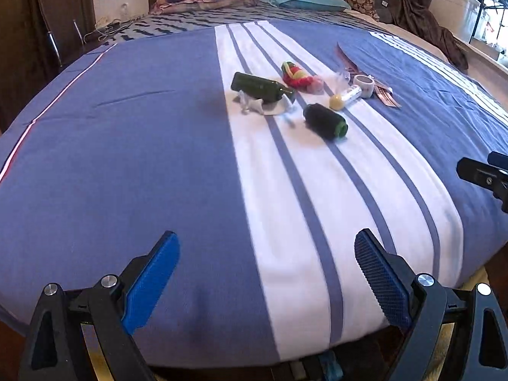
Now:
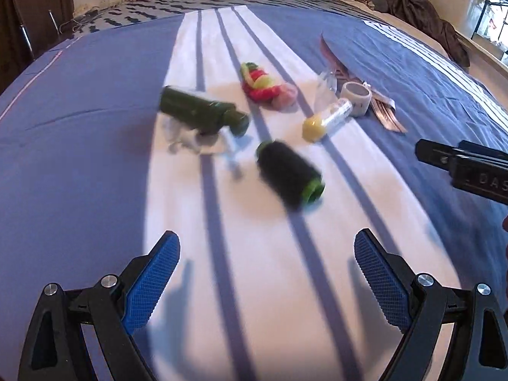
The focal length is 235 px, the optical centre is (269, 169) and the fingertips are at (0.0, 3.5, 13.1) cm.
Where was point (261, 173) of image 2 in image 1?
[307, 124]
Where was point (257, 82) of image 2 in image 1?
[296, 74]
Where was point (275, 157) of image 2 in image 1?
[316, 111]
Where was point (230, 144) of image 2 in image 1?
[285, 108]
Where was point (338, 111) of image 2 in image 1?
[352, 92]
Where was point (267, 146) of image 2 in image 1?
[310, 106]
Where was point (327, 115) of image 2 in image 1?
[345, 93]
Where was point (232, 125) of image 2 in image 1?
[287, 95]
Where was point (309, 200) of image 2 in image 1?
[339, 134]
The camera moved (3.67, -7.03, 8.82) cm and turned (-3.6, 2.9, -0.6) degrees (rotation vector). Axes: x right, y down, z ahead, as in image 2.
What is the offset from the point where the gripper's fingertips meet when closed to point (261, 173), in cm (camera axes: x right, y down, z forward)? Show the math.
In image 1: (307, 124)
Lens distortion: small
Corrected for the turn = (307, 124) rotated by (3.6, -2.9, 0.6) degrees = (296, 109)
Shift in y = 109 - 173 = -64 px
Pixels from centre = 109 - 169 = -60 px
Depth = (focal length * move down - pixels from centre * move ahead) / shift = (235 * (-7.03) - (-60) * 8.82) / (-64) = (-1652.05 - (-529.2)) / (-64) = -1122.85 / (-64) = 17.5 cm
Right of the camera = (x - centre x) * depth / focal length = (261 - 269) * 17.5 / 235 = -0.6 cm
Down from the camera = (y - centre y) * depth / focal length = (173 - 169) * 17.5 / 235 = 0.3 cm
Offset = (right, down, depth) - fingertips = (-0.6, 0.3, 17.5) - (0.0, 3.5, 13.1) = (-0.6, -3.2, 4.4) cm
Between the fingers? no
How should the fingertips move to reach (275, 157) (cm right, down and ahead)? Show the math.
In image 1: (316, 111)
Lens distortion: small
Corrected for the turn = (316, 111) rotated by (3.6, -2.9, 0.6) degrees = (305, 96)
Shift in y = 96 - 157 = -61 px
Pixels from centre = 96 - 169 = -73 px
Depth = (focal length * move down - pixels from centre * move ahead) / shift = (235 * (-7.03) - (-73) * 8.82) / (-61) = (-1652.05 - (-643.86)) / (-61) = -1008.19 / (-61) = 16.5 cm
Right of the camera = (x - centre x) * depth / focal length = (275 - 269) * 16.5 / 235 = 0.4 cm
Down from the camera = (y - centre y) * depth / focal length = (157 - 169) * 16.5 / 235 = -0.8 cm
Offset = (right, down, depth) - fingertips = (0.4, -0.8, 16.5) - (0.0, 3.5, 13.1) = (0.4, -4.3, 3.4) cm
Between the fingers? no
